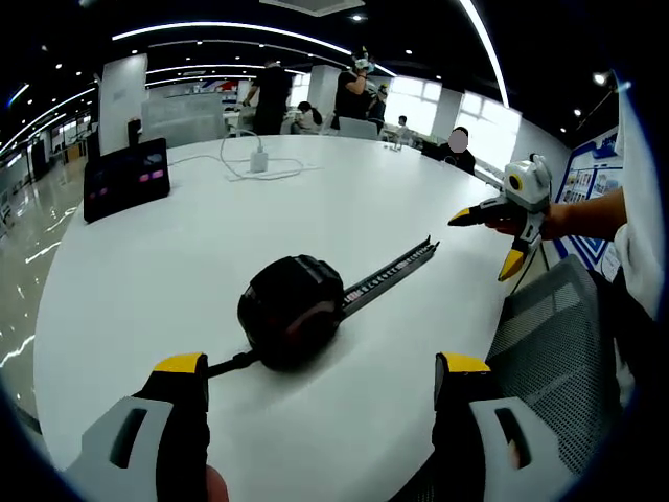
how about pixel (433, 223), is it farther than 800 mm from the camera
No
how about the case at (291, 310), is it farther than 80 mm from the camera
Yes
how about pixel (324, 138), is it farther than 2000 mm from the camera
No
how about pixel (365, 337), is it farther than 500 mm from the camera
No
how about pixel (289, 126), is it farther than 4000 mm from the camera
No
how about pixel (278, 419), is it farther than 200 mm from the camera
No
